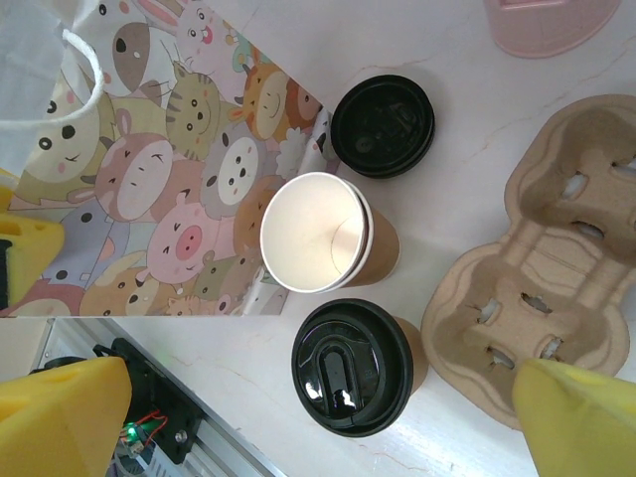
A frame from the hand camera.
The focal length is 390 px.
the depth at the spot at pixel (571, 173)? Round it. 27 centimetres
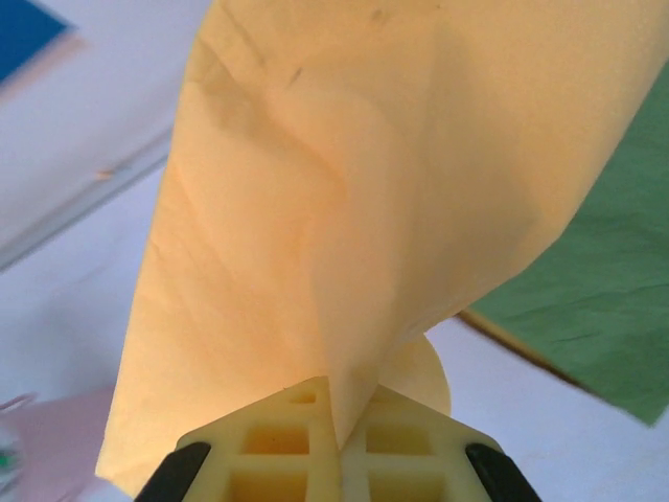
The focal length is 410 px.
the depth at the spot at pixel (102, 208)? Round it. 45 centimetres
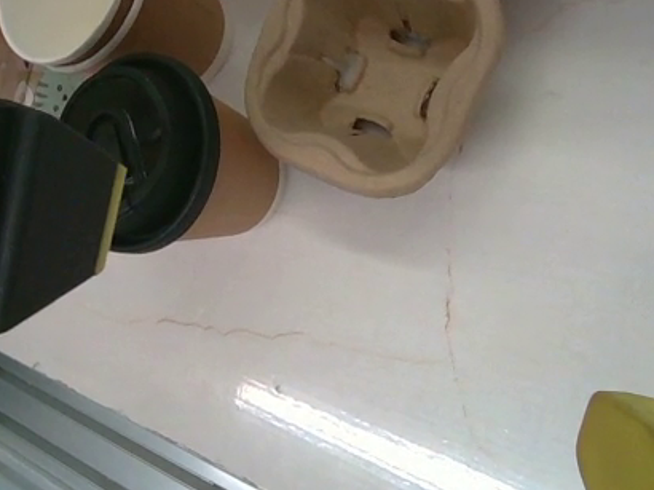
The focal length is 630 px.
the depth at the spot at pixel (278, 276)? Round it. 34 centimetres
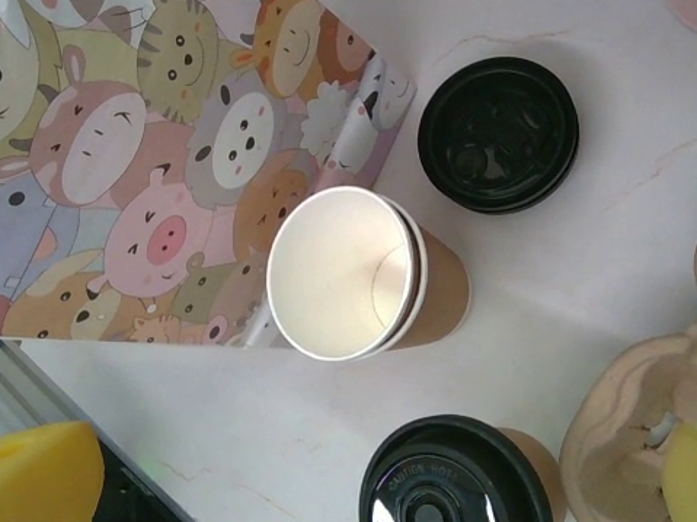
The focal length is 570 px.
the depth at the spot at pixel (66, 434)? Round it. 9 centimetres
